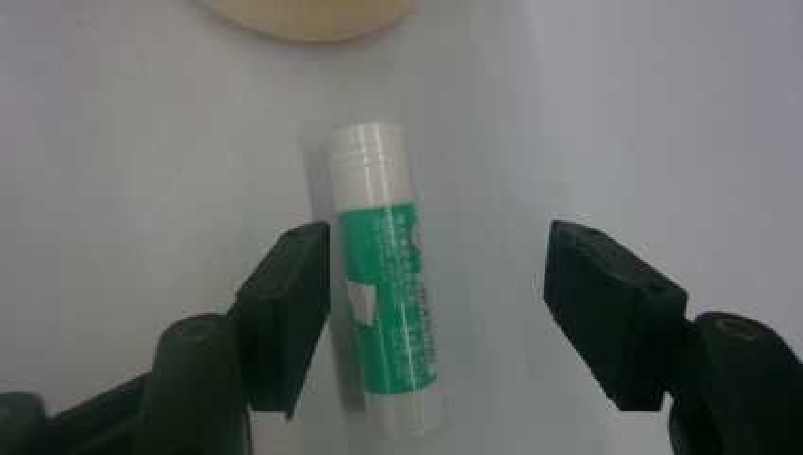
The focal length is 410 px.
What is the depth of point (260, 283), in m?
0.071
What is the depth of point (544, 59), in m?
0.168
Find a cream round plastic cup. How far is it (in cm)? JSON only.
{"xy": [313, 21], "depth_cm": 12.7}
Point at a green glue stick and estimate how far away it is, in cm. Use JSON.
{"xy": [372, 184], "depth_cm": 12.5}
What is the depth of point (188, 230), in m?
0.132
